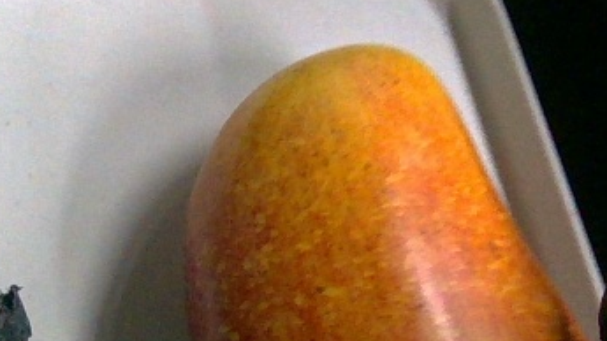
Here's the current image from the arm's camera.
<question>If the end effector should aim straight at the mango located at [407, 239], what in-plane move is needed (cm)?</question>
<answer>right: 1.2 cm, then up: 1.4 cm</answer>
